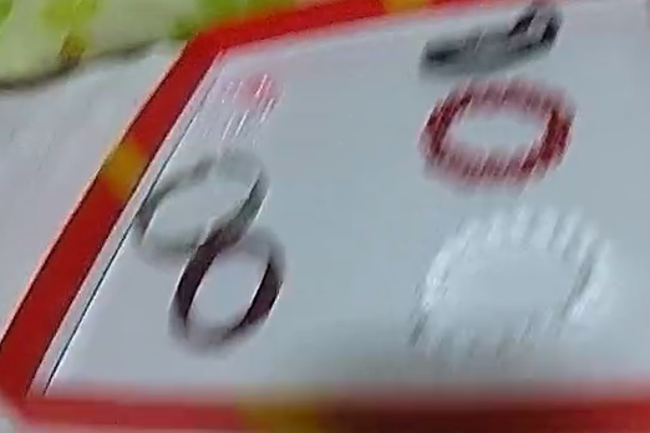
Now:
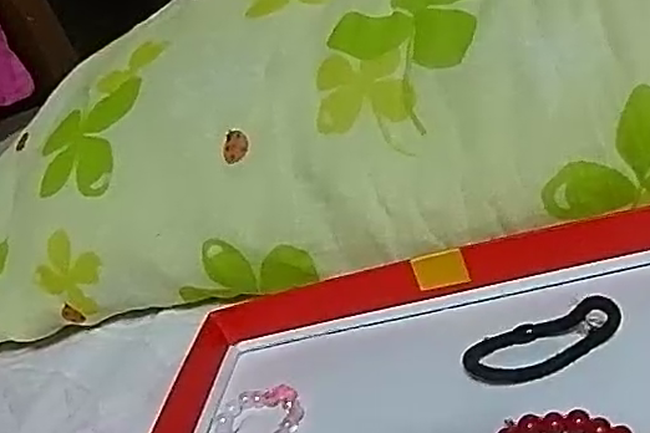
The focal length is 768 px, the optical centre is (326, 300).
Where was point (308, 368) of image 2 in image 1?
[285, 67]
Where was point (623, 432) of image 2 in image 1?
[552, 104]
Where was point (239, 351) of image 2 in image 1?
[224, 59]
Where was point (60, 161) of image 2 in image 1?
out of view
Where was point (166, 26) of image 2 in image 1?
out of view
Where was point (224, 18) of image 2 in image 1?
out of view
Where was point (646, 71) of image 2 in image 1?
out of view
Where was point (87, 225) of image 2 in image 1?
out of view
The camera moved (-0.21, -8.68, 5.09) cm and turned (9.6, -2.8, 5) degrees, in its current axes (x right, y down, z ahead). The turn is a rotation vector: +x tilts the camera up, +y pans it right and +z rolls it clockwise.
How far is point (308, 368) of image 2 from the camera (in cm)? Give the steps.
In image 1: (285, 67)
Lens distortion: too large to triangulate
Depth by eye ≈ 37.0 cm
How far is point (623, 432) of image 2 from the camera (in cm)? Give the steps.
In image 1: (552, 104)
Lens distortion: too large to triangulate
Depth by eye ≈ 25.8 cm
